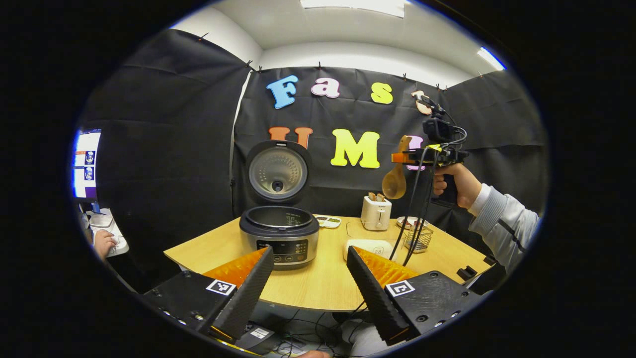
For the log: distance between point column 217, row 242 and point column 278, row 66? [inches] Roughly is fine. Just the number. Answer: 59
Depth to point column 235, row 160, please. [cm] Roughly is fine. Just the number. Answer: 105
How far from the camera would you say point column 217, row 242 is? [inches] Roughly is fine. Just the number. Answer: 17
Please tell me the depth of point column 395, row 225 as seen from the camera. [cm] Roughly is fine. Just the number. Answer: 80
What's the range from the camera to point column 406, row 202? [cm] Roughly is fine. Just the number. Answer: 99
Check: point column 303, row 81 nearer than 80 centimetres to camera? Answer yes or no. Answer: No
